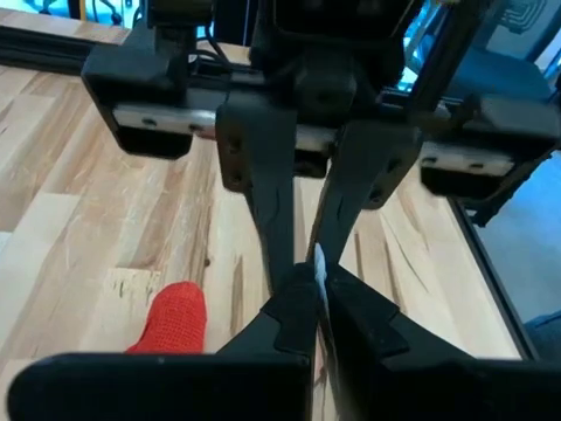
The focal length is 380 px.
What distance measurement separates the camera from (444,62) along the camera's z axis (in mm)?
507

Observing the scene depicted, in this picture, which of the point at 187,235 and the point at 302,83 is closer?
the point at 302,83

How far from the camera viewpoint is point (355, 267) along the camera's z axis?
369 millimetres

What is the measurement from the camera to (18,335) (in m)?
0.27

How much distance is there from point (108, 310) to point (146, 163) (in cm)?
18.2

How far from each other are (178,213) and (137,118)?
224 millimetres

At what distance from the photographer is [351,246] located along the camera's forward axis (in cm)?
38.7

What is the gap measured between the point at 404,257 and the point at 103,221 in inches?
11.77

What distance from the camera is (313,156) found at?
0.564 feet

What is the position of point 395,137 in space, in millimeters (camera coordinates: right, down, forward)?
(43, -28, 144)

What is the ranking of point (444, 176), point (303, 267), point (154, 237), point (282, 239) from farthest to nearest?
point (154, 237) → point (444, 176) → point (282, 239) → point (303, 267)

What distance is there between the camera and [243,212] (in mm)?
393

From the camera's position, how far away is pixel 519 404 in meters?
0.04

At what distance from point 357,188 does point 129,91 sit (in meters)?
0.10

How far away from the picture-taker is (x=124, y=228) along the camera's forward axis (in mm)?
350

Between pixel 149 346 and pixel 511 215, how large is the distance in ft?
5.99

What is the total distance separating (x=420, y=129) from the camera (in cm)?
15.1

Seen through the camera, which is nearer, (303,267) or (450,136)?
(303,267)

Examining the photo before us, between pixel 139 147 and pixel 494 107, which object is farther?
pixel 139 147

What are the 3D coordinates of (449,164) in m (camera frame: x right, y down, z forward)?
(0.073, -0.020, 0.165)

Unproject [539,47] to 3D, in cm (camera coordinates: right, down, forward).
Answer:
(112.6, -71.0, 166.5)

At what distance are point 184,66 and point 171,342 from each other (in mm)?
177

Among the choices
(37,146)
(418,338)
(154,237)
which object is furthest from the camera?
(37,146)
